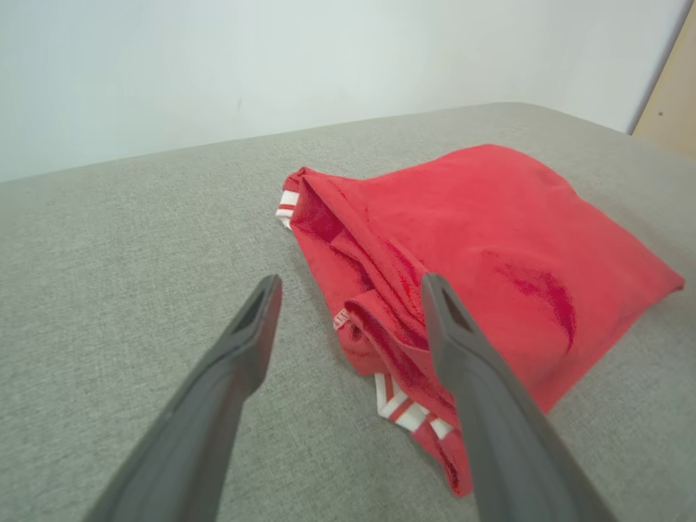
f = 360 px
Please determine whether the point at <150, 19> is closer to the camera than the point at <602, 296>. Return a boolean.
=> false
How far is the point at <113, 394> from me, looking through this camera? (Unit: centimetres)
=> Looking through the camera, the point at <113, 394> is about 15.4 cm away.
dist the point at <150, 19> to the point at <616, 360>? (Unit: centimetres)
=> A string stretched from the point at <150, 19> to the point at <616, 360> would measure 58.5 cm.
What is the depth separation between the point at <616, 360> and the point at <618, 100>, the farther of the two? (Unit: centimetres)
=> From the viewpoint, the point at <618, 100> is farther than the point at <616, 360> by approximately 85.5 cm.
